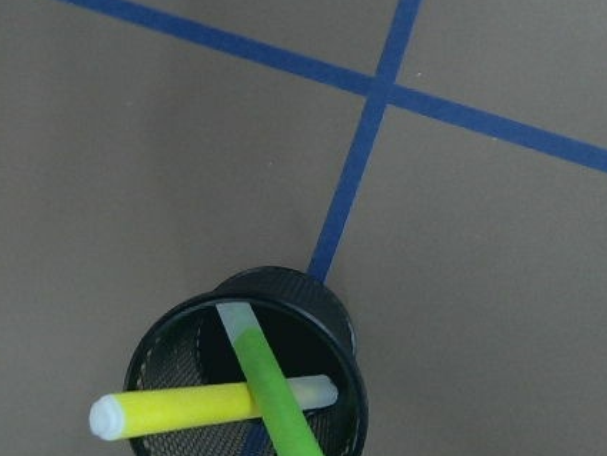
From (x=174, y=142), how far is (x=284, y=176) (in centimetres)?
5.8

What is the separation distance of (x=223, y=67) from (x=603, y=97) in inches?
7.04

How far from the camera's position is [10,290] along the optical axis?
34.1 cm

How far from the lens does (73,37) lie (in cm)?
33.1

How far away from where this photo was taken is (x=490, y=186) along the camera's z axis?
321 millimetres

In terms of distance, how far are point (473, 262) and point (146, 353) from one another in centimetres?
16.5

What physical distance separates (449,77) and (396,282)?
3.96 inches

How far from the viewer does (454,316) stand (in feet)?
1.069

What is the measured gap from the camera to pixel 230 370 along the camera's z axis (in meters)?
0.333

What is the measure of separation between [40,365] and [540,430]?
0.257m

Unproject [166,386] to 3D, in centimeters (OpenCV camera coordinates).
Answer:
(-5.9, 6.8, 27.8)

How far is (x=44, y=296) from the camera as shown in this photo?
0.340 m

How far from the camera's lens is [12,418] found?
0.346 metres

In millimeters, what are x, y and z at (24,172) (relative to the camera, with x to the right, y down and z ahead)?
(-146, -29, 337)

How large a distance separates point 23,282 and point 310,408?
165mm

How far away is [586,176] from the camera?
31.7 cm

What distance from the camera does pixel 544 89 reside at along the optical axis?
316mm

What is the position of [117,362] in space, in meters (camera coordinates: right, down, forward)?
(-0.098, 0.071, 0.340)
